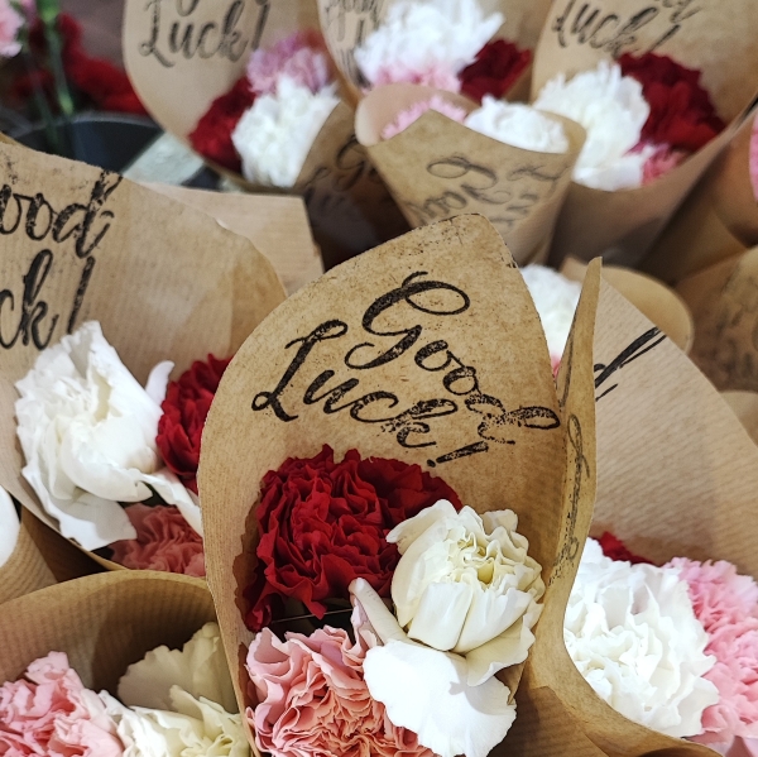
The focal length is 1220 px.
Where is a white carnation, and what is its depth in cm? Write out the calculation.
Position in the image: (94, 437)
Edge pixels: (66, 336), (121, 538)
Span in pixels = √((121 - 66)² + (538 - 336)²) = 209 px
Real span ≈ 8.1 cm
Distance from the camera = focal length × real span / span in pixels = 1220 × 8.1 / 209 = 47.3 cm
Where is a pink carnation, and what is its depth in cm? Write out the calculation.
Position in the image: (161, 542)
Edge pixels: (116, 541), (204, 557)
Span in pixels = √((204 - 116)² + (557 - 541)²) = 89 px
Real span ≈ 3.5 cm
Distance from the camera = focal length × real span / span in pixels = 1220 × 3.5 / 89 = 48.0 cm
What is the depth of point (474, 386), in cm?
42.5
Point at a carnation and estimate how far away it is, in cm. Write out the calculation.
Position in the image: (331, 528)
Edge pixels: (245, 594), (417, 465)
Span in pixels = √((417 - 245)² + (594 - 465)²) = 215 px
Real span ≈ 7.3 cm
Distance from the camera = focal length × real span / span in pixels = 1220 × 7.3 / 215 = 41.4 cm
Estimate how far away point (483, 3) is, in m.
0.670
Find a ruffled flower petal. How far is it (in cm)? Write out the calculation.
Position in the image: (181, 672)
Edge pixels: (119, 689), (225, 662)
Span in pixels = √((225 - 119)² + (689 - 662)²) = 109 px
Real span ≈ 4.1 cm
Distance from the camera = focal length × real span / span in pixels = 1220 × 4.1 / 109 = 45.9 cm
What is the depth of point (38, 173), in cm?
46.4
